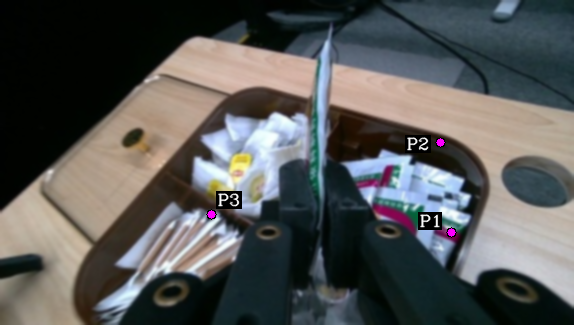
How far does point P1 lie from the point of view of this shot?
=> It's about 19.8 cm away.
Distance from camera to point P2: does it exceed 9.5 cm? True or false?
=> True
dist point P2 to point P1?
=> I'd say 6.9 cm.
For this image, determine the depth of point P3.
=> Its depth is about 27.1 cm.
